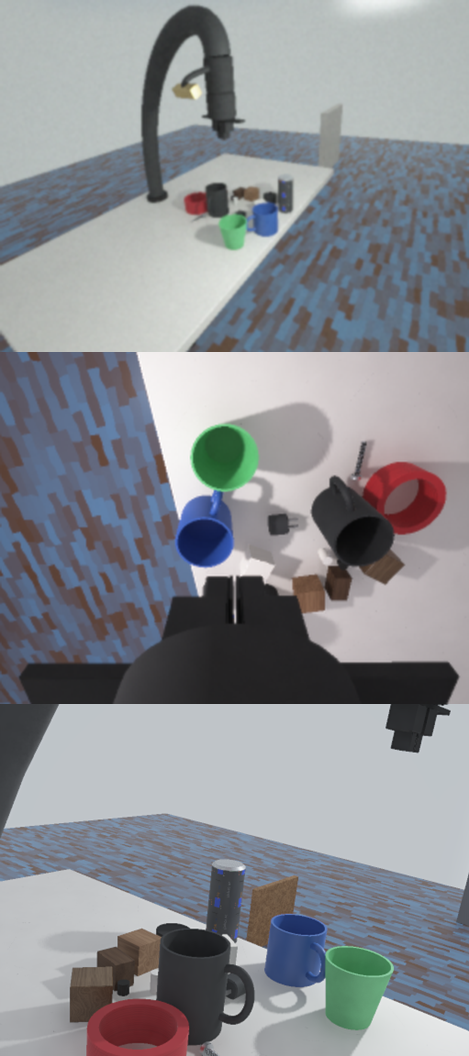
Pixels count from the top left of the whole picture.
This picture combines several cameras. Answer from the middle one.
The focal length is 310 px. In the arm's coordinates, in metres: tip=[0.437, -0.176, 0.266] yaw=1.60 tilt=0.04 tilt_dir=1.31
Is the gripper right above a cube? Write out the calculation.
Cube: at (257, 563)
Where the gripper would land: (223, 442)
Gap right in the picture ≈ 0.048 m
Gap up in the picture ≈ -0.182 m
Picture right, in the arm's axes = (cos(yaw), sin(yaw)) = (cos(1.60), sin(1.60)) = (-0.029, 1.000)
Picture up, in the arm's axes = (-sin(yaw), cos(yaw)) = (-1.000, -0.029)
Move = gap right × picture right + gap up × picture up = 0.048 × (-0.029, 1.000) + (-0.182) × (-1.000, -0.029) = (0.181, 0.053) m
Target = tip + move = (0.437, -0.176) + (0.181, 0.053) = (0.618, -0.123) m
Distance to move = √(0.181² + 0.053²) = 0.189 m
Lined up (within 0.02 m)? 0.189 ≥ 0.02, so no
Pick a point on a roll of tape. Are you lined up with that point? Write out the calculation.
Roll of tape: at (419, 507)
Where the gripper would land: (223, 442)
Gap right in the picture ≈ 0.298 m
Gap up in the picture ≈ -0.105 m
Picture right, in the arm's axes = (cos(yaw), sin(yaw)) = (cos(1.60), sin(1.60)) = (-0.029, 1.000)
Picture up, in the arm's axes = (-sin(yaw), cos(yaw)) = (-1.000, -0.029)
Move = gap right × picture right + gap up × picture up = 0.298 × (-0.029, 1.000) + (-0.105) × (-1.000, -0.029) = (0.096, 0.301) m
Target = tip + move = (0.437, -0.176) + (0.096, 0.301) = (0.533, 0.125) m
Distance to move = √(0.096² + 0.301²) = 0.316 m
Lined up (within 0.02 m)? 0.316 ≥ 0.02, so no
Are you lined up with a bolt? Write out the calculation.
Bolt: at (360, 462)
Where the gripper would land: (223, 442)
Gap right in the picture ≈ 0.199 m
Gap up in the picture ≈ -0.034 m
Picture right, in the arm's axes = (cos(yaw), sin(yaw)) = (cos(1.60), sin(1.60)) = (-0.029, 1.000)
Picture up, in the arm's axes = (-sin(yaw), cos(yaw)) = (-1.000, -0.029)
Move = gap right × picture right + gap up × picture up = 0.199 × (-0.029, 1.000) + (-0.034) × (-1.000, -0.029) = (0.028, 0.200) m
Target = tip + move = (0.437, -0.176) + (0.028, 0.200) = (0.465, 0.024) m
Distance to move = √(0.028² + 0.200²) = 0.202 m
Lined up (within 0.02 m)? 0.202 ≥ 0.02, so no
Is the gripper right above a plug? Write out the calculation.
Plug: at (279, 525)
Where the gripper would land: (223, 442)
Gap right in the picture ≈ 0.082 m
Gap up in the picture ≈ -0.122 m
Picture right, in the arm's axes = (cos(yaw), sin(yaw)) = (cos(1.60), sin(1.60)) = (-0.029, 1.000)
Picture up, in the arm's axes = (-sin(yaw), cos(yaw)) = (-1.000, -0.029)
Move = gap right × picture right + gap up × picture up = 0.082 × (-0.029, 1.000) + (-0.122) × (-1.000, -0.029) = (0.120, 0.086) m
Target = tip + move = (0.437, -0.176) + (0.120, 0.086) = (0.557, -0.090) m
Distance to move = √(0.120² + 0.086²) = 0.148 m
Lined up (within 0.02 m)? 0.148 ≥ 0.02, so no
